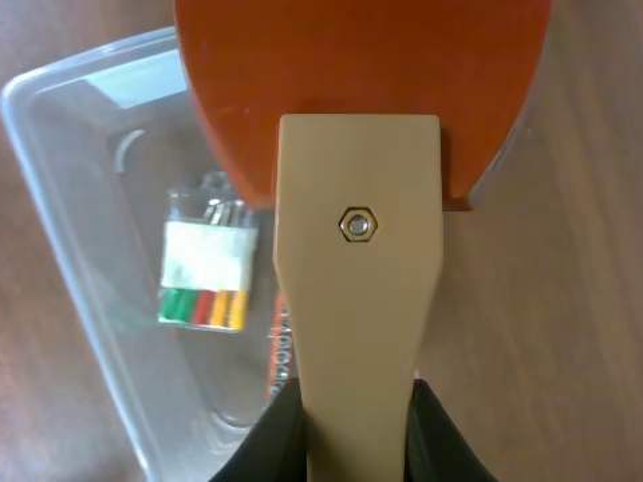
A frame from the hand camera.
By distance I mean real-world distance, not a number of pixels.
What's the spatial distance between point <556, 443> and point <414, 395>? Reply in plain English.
Taking depth into account, point <556, 443> and point <414, 395> are 43.3 centimeters apart.
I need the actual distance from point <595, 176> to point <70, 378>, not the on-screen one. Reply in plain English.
Between point <595, 176> and point <70, 378>, the distance is 50.8 centimeters.
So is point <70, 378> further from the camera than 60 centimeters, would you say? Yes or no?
no
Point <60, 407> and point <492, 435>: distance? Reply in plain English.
The distance from point <60, 407> to point <492, 435> is 38.5 centimeters.
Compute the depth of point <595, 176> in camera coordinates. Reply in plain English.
Point <595, 176> sits 40.3 centimeters from the camera.
